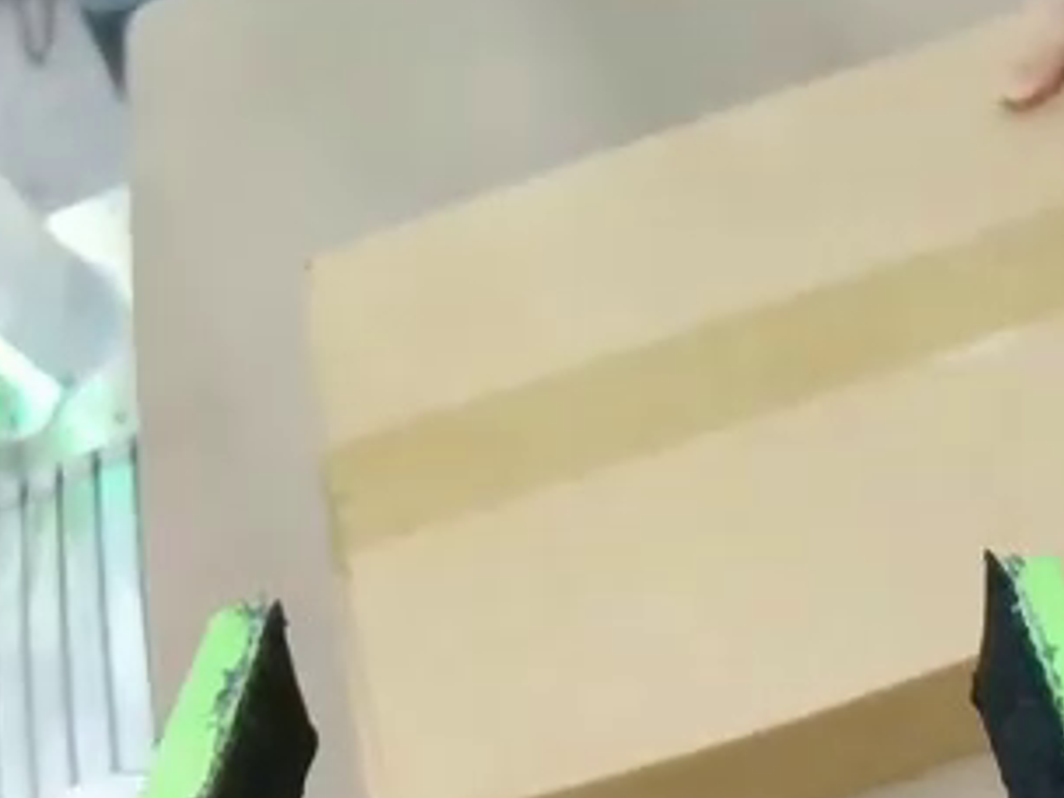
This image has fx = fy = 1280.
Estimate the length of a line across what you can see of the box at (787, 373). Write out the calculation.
Physical size ≈ 25.7 cm
Edges: (704, 123), (920, 771)
Size in the image = √((920 - 704)² + (771 - 123)²) = 683 px
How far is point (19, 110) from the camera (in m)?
2.188
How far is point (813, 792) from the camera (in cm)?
42.3
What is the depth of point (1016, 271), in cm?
42.3
